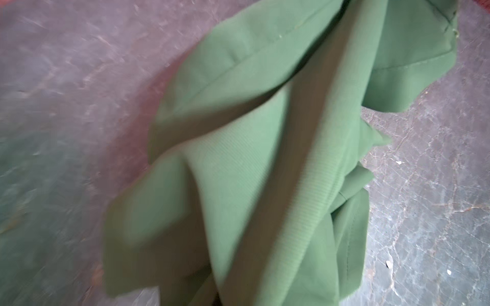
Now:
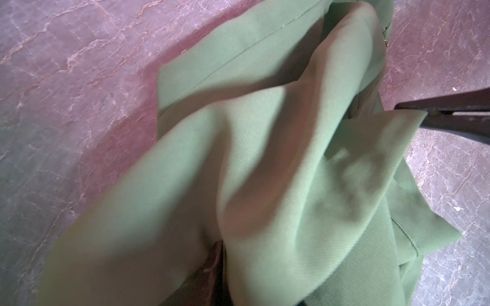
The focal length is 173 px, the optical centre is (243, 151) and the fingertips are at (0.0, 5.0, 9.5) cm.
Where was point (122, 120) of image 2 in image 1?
[124, 118]
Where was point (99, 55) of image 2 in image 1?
[106, 75]
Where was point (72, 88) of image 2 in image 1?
[87, 99]
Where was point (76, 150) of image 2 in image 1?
[92, 141]
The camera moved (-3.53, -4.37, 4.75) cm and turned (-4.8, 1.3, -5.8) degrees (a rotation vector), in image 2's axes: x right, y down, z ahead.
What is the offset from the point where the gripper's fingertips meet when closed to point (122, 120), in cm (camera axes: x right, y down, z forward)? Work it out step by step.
In image 1: (124, 118)
Lens distortion: small
Corrected for the turn = (124, 118) rotated by (4.8, -1.3, 5.8) degrees = (120, 89)
Parallax in y = 89 - 120 = -31 px
Pixels from centre = 89 - 151 = -62 px
Depth = (focal length × move down - pixels from centre × move ahead) / parallax = (173 × (-4.37) - (-62) × 4.75) / (-31) = (-756.01 - (-294.5)) / (-31) = -461.51 / (-31) = 14.9 cm
Right of the camera ≈ -10.5 cm
Down from the camera ≈ -2.5 cm
From the fingertips = (right, down, depth) - fingertips = (-10.5, -2.5, 14.9) - (0.0, 5.0, 9.5) = (-10.5, -7.5, 5.4) cm
Would the fingertips close on that exact spot? no
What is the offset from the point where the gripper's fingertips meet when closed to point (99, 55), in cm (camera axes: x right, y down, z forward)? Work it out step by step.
In image 1: (106, 75)
Lens distortion: small
Corrected for the turn = (106, 75) rotated by (4.8, -1.3, 5.8) degrees = (103, 41)
Parallax in y = 41 - 55 = -14 px
Pixels from centre = 41 - 151 = -110 px
Depth = (focal length × move down - pixels from centre × move ahead) / parallax = (173 × (-4.37) - (-110) × 4.75) / (-14) = (-756.01 - (-522.5)) / (-14) = -233.51 / (-14) = 16.7 cm
Right of the camera ≈ -14.0 cm
Down from the camera ≈ -8.8 cm
From the fingertips = (right, down, depth) - fingertips = (-14.0, -8.8, 16.7) - (0.0, 5.0, 9.5) = (-14.0, -13.8, 7.2) cm
Would the fingertips close on that exact spot? no
